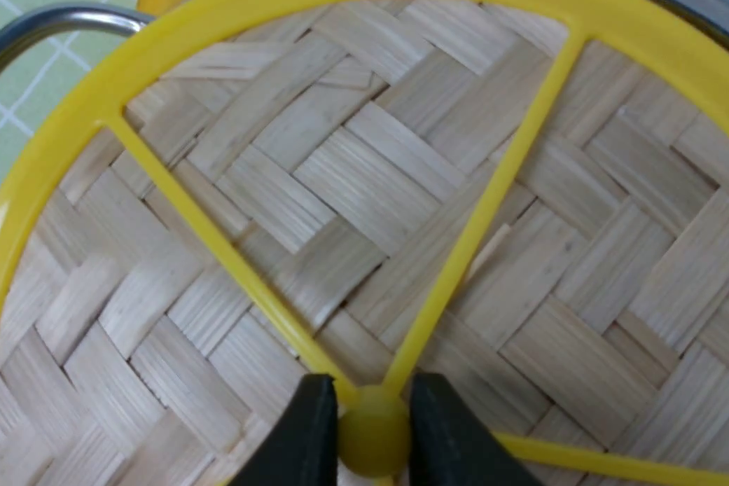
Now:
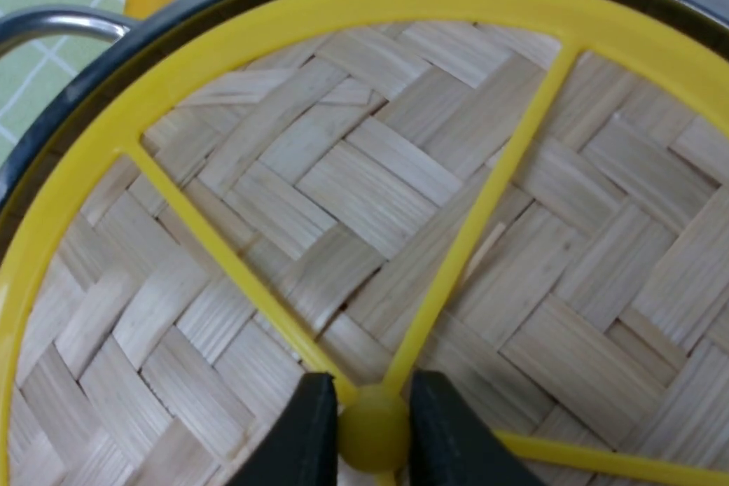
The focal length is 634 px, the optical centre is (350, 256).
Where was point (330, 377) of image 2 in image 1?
on the gripper
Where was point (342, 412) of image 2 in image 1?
on the gripper
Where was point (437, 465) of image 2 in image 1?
on the gripper
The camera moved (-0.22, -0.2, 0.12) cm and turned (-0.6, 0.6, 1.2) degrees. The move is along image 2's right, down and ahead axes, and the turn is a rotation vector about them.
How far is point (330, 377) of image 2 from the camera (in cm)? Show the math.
In image 1: it moves with the camera, so can't triangulate
Estimated depth ≈ 11.3 cm
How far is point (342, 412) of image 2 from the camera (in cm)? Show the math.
In image 1: it moves with the camera, so can't triangulate
Estimated depth ≈ 10.9 cm
